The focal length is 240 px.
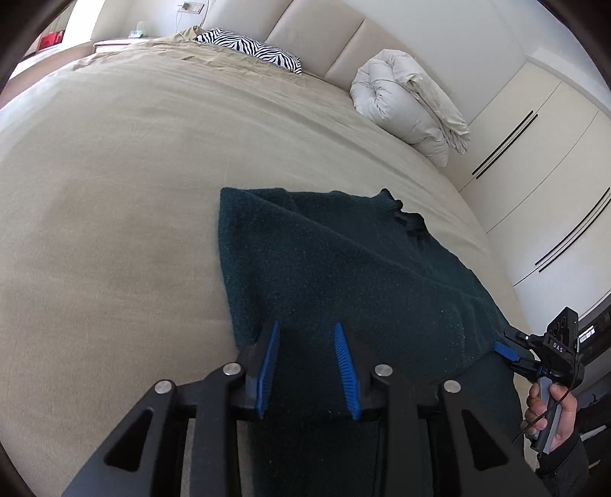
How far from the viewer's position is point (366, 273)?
197mm

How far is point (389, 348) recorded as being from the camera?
0.543 ft

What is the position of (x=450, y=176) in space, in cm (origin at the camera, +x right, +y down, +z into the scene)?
(143.8, -86.5, 189.1)

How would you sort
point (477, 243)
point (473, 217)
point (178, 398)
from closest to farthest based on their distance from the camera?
point (178, 398), point (477, 243), point (473, 217)

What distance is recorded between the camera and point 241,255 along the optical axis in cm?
14.8

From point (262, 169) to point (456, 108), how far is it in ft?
4.573

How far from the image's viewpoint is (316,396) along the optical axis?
118 millimetres

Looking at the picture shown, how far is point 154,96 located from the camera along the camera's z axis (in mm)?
209

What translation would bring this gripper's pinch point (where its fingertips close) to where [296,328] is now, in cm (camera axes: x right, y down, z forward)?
(-0.6, 0.5, 1.0)

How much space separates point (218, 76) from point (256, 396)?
23.10 inches

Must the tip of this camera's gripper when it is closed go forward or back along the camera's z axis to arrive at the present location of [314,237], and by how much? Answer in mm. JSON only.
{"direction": "forward", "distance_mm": 54}

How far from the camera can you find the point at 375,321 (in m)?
0.174

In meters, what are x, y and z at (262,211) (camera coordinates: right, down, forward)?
(-0.033, -0.039, 0.172)

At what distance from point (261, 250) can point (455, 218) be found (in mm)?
715

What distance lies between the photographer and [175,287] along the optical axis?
4.50 inches

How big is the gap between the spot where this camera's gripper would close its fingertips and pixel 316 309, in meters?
0.025

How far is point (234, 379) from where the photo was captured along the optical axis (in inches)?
2.77

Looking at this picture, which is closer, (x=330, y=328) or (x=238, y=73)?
(x=330, y=328)

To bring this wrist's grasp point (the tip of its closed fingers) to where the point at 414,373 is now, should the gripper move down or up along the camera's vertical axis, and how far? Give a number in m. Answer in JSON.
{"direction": "down", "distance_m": 0.057}

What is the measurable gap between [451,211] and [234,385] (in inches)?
32.70

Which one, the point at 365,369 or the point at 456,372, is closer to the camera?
the point at 365,369

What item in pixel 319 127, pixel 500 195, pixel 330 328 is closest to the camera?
pixel 330 328

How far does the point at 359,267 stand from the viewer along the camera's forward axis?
196 millimetres

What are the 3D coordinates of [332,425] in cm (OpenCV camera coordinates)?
(1.5, 9.2, 11.0)

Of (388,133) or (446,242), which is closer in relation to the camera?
(446,242)

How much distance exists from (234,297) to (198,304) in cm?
2.2

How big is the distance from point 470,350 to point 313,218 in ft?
0.821
